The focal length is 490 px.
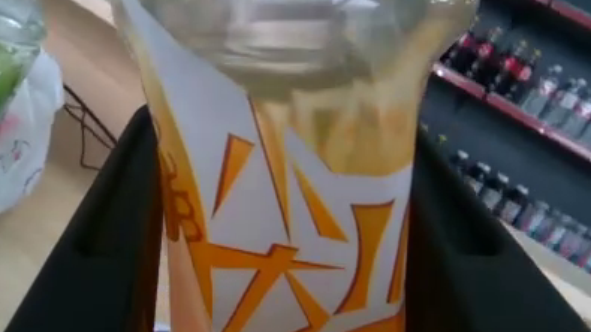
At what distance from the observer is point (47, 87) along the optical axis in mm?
404

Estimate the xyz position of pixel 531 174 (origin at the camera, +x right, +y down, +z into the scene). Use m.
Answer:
(0.857, 0.026, 1.940)

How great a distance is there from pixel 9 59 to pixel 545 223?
6.145 feet

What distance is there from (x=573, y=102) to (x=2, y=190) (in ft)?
6.402

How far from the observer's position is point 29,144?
1.211ft

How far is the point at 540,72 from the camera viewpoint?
1913 mm

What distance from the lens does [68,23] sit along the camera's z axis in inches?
23.65

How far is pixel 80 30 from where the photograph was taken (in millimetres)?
602

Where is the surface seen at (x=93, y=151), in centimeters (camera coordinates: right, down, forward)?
(-24.4, -1.6, 56.8)

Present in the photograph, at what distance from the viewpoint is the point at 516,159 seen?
1.931 meters

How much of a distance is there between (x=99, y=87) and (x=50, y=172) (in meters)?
0.172

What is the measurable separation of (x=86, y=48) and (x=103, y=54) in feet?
0.088

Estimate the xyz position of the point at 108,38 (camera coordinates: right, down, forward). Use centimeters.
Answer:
(-24.0, -16.3, 59.7)

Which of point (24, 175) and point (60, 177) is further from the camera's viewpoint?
point (60, 177)

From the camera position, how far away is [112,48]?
601 mm

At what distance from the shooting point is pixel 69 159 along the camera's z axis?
1.719 ft

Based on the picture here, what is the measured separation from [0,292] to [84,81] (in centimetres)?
36.0

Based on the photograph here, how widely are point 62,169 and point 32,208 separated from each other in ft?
0.287

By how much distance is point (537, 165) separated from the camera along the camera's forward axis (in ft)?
6.327

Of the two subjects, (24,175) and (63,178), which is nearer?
(24,175)
